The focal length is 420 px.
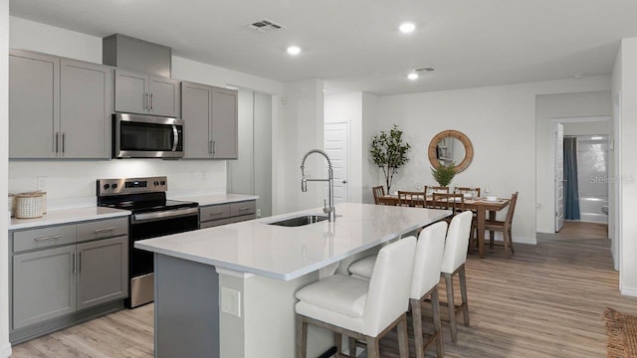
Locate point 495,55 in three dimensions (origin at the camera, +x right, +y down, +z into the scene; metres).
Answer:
(2.06, -1.45, 4.88)

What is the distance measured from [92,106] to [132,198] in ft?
3.41

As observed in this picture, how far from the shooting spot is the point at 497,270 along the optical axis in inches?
200

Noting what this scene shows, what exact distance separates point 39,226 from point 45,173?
80 centimetres

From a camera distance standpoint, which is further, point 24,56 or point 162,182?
point 162,182

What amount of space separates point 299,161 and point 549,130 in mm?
4419

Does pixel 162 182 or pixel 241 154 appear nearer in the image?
pixel 162 182

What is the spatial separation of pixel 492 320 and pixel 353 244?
76.4 inches

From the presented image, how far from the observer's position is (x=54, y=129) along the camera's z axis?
3445mm

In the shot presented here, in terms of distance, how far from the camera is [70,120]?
355cm

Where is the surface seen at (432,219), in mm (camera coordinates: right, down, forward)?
(881, 312, 3229)

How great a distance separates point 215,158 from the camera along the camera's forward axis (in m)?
4.93

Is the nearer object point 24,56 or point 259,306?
point 259,306

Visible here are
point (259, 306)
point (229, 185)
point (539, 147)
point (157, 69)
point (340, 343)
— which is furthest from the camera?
point (539, 147)

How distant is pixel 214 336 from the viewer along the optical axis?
2105 mm

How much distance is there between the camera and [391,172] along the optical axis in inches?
317

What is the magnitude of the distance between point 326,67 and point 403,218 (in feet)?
9.55

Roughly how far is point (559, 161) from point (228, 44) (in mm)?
6537

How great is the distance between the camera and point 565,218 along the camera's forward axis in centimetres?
918

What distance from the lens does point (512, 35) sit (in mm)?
4102

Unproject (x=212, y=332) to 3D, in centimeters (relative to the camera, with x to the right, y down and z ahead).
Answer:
(-54, 78, 212)

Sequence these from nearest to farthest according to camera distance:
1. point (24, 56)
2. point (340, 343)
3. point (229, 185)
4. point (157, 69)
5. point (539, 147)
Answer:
point (340, 343) → point (24, 56) → point (157, 69) → point (229, 185) → point (539, 147)

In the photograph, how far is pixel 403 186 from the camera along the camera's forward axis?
25.9 ft
